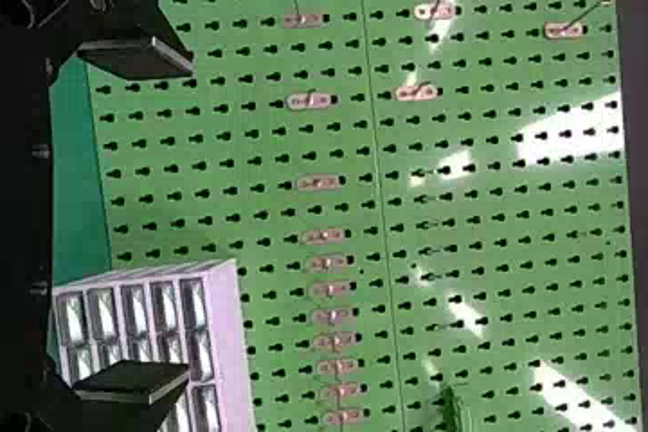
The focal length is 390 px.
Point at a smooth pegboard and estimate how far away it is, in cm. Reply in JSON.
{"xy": [477, 207], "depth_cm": 74.3}
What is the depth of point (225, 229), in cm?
70.5
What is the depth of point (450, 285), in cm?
74.5
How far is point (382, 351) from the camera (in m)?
0.738
